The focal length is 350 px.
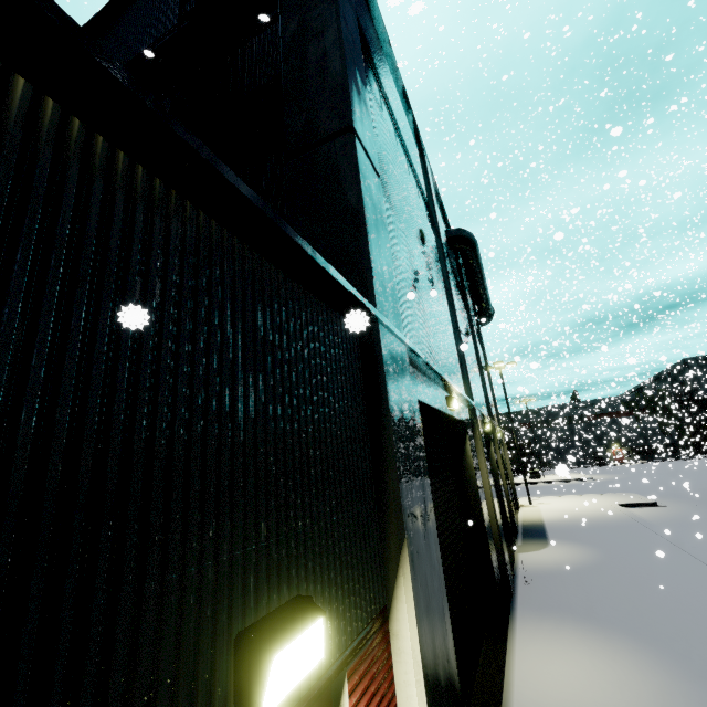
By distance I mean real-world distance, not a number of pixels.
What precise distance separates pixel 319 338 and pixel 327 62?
168 inches

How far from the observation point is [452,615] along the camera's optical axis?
5.64 metres

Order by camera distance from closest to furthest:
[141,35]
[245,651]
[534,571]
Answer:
[245,651] → [141,35] → [534,571]

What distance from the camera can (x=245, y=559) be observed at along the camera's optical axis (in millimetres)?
1608

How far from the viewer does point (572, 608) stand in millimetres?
8062

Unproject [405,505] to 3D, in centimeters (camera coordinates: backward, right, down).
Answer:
(-310, 46, 133)

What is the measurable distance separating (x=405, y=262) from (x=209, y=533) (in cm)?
590

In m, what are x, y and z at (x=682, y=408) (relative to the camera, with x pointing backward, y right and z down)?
(-66.06, 61.42, 10.22)

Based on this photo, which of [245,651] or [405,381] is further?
[405,381]

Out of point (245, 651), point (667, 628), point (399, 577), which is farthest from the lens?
point (667, 628)

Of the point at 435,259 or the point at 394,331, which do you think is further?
the point at 435,259

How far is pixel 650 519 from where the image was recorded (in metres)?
17.3

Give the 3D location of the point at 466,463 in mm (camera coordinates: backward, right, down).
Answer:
(-9242, 2960, 2874)

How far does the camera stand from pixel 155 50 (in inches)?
298

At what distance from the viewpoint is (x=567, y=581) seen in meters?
9.70

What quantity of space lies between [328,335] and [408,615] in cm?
228

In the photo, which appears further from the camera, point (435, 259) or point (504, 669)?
point (435, 259)

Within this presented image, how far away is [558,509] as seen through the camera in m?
20.9

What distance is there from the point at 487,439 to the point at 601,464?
187 ft

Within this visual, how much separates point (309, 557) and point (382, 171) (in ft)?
20.7

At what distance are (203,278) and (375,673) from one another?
2802 millimetres

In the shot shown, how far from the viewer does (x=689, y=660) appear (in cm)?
580

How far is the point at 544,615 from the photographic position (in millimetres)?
7848
